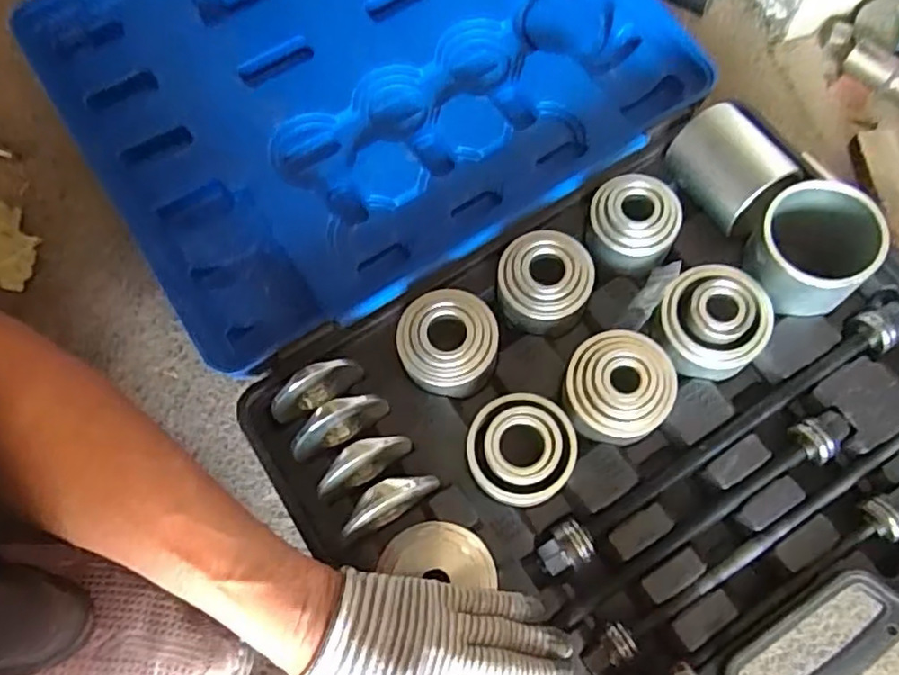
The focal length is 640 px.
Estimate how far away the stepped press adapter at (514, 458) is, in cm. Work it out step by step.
Edge pixels: (521, 393), (521, 509)
Physical size ~ 8.4 cm
Size in the image = 509 - 393 = 116 px
Distance = focal length * physical size / size in the image = 640 * 8.4 / 116 = 46.3 cm
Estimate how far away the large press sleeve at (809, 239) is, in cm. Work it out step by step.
Edge pixels: (747, 246), (890, 246)
Physical size ~ 10.9 cm
Size in the image = 890 - 747 = 143 px
Distance = focal length * physical size / size in the image = 640 * 10.9 / 143 = 48.8 cm
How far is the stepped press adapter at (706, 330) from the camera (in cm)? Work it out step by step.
Edge pixels: (650, 323), (774, 323)
Physical size ~ 9.3 cm
Size in the image = 774 - 650 = 124 px
Distance = focal length * physical size / size in the image = 640 * 9.3 / 124 = 48.0 cm
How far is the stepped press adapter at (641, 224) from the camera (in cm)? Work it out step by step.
Edge pixels: (635, 173), (635, 276)
Physical size ~ 8.2 cm
Size in the image = 276 - 173 = 103 px
Distance = focal length * physical size / size in the image = 640 * 8.2 / 103 = 51.0 cm
